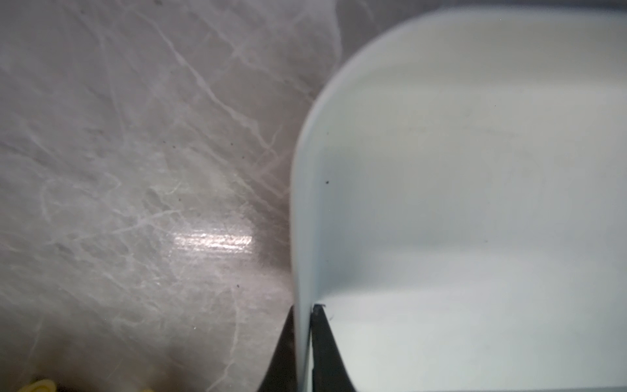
Q: Now determine: the spot at 167,22 or the spot at 446,269, which is farther from the camera? Answer in a sentence.
A: The spot at 446,269 sits farther back.
Q: Would the spot at 54,172 be more than 60 millimetres from the camera in this shot? Write 1 for yes and 0 for no.
A: 1
Q: Tell me the distance from the viewpoint to the spot at 288,160. Tell me briefly.
A: Around 85 millimetres.
Q: What's the depth of the spot at 90,35 in this frame? Answer in a sentence.
A: I'd say 71 millimetres.
Q: need distance the spot at 167,22 to the spot at 79,139
Tell me briefly.
A: Approximately 53 millimetres.
Q: Check whether the distance from the camera to the spot at 79,139 is below 49 millimetres. Write 1 for yes and 0 for no.
A: 0
Q: If I drew a straight line from the spot at 231,51 to the spot at 288,160, how long would it be? Answer in a sentence.
A: I'd say 39 millimetres.
Q: The spot at 54,172 to the spot at 446,269, how far? Tell me briefly.
A: Best guess: 166 millimetres.
